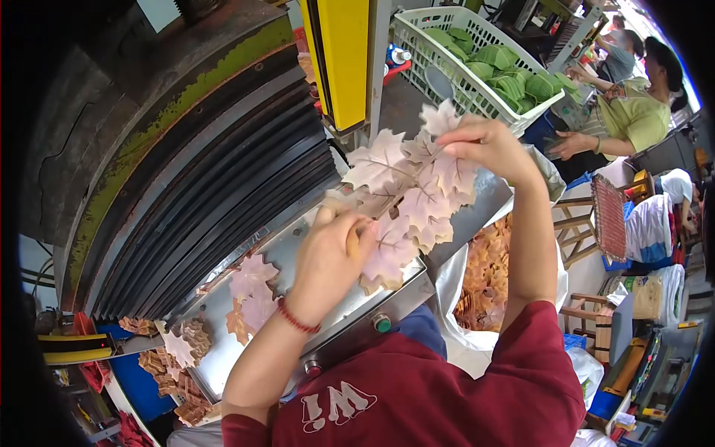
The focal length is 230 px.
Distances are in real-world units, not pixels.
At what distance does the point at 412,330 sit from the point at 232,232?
1.242ft

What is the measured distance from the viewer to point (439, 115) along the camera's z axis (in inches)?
11.60

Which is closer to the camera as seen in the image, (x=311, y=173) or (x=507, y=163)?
(x=507, y=163)

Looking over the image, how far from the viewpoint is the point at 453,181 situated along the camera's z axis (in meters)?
0.320

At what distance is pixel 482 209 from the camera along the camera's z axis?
1.261 ft

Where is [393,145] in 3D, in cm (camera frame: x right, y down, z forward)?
(2.7, -9.9, 25.7)

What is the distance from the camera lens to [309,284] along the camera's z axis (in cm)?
21.2

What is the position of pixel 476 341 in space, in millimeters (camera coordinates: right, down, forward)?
(287, 303, 517)

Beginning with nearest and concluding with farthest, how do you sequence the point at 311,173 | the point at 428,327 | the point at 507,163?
the point at 507,163, the point at 311,173, the point at 428,327

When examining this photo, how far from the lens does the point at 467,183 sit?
1.072ft

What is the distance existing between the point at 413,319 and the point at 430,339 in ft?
0.195

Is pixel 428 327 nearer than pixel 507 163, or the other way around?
pixel 507 163

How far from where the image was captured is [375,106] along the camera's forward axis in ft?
0.591

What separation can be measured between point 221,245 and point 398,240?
10.51 inches

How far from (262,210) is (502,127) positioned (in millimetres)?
339

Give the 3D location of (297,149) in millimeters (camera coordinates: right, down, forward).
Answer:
(-89, -97, 259)

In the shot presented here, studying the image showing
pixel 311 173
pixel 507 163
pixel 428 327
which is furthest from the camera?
pixel 428 327

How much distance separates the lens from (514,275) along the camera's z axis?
0.279 m

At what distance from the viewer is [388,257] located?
30.8cm

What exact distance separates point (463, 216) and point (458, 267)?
202 mm

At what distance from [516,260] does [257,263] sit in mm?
401

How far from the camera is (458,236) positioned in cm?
37.3
